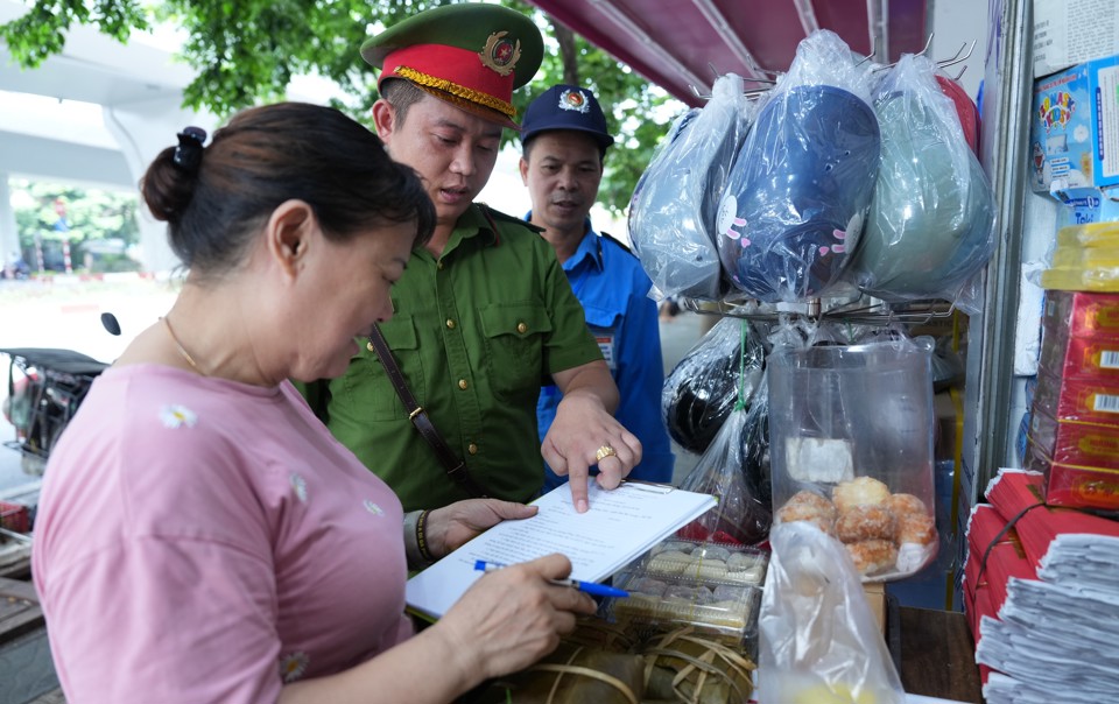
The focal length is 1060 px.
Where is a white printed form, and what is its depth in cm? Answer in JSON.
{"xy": [565, 535], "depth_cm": 102.7}
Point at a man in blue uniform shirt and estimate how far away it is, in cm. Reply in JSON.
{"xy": [597, 267], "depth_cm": 209.0}
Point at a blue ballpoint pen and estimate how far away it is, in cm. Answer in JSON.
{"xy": [574, 583], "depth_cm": 90.0}
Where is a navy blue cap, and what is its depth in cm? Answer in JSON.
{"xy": [565, 114], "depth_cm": 198.1}
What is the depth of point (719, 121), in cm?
117.2
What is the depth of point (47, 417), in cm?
280.6
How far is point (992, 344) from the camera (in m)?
1.25
